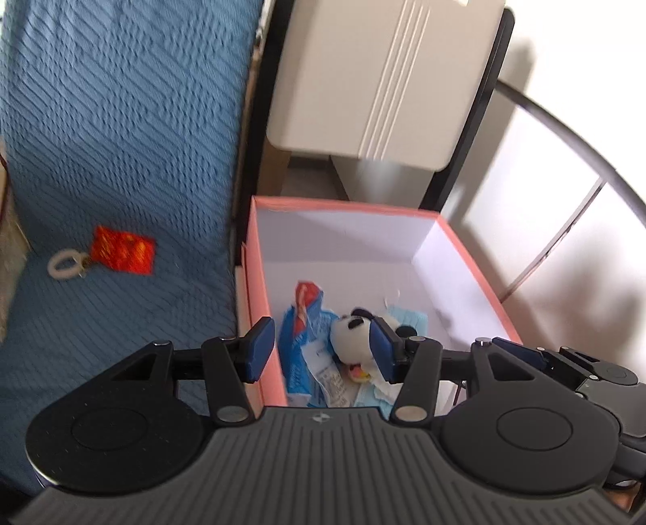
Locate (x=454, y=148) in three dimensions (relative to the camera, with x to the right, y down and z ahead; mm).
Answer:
(216, -172, 441)

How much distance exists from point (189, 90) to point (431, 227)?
16.70 inches

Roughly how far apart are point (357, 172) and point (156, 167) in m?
0.929

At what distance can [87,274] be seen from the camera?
1.148 ft

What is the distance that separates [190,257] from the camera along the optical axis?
423 millimetres

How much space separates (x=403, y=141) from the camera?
0.413 m

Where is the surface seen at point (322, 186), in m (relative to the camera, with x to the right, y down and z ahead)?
(0.004, -0.296, 1.326)

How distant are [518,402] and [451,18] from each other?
17.50 inches

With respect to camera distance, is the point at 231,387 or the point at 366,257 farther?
the point at 366,257

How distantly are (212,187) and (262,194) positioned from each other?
7.5cm

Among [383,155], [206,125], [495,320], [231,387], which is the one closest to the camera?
[231,387]

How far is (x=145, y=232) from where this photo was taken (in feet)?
1.306

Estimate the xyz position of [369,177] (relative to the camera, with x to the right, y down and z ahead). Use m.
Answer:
(0.170, -0.269, 1.047)

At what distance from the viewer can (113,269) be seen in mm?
372

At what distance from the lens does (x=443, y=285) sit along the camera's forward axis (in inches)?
18.73

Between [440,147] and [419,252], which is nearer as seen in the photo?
[440,147]

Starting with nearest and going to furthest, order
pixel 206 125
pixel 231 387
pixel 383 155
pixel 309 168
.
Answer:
pixel 231 387 → pixel 206 125 → pixel 383 155 → pixel 309 168

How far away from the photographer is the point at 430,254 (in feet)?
1.665

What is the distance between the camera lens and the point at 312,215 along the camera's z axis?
42.2cm

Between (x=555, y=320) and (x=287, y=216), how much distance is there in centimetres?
46.1

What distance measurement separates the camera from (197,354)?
0.301ft

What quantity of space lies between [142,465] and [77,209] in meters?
0.451

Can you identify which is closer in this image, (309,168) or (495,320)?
(495,320)
